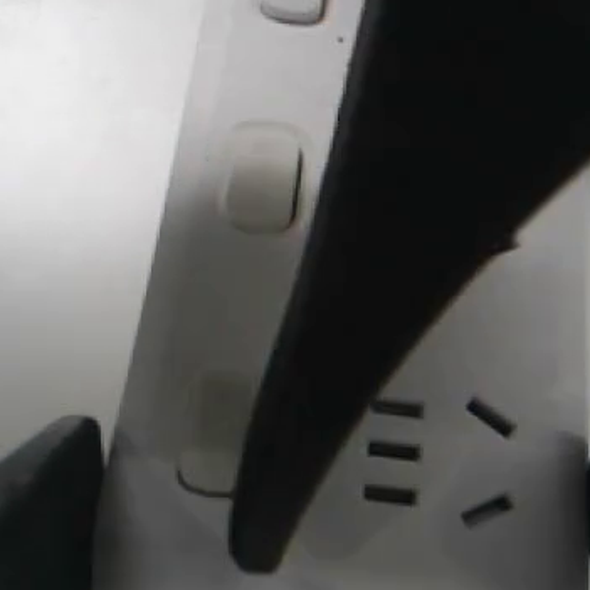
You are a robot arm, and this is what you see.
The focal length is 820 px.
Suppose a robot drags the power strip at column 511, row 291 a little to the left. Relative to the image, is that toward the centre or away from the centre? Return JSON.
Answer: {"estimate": "toward the centre"}
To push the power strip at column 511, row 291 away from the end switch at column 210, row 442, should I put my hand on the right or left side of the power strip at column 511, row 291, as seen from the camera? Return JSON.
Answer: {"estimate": "left"}
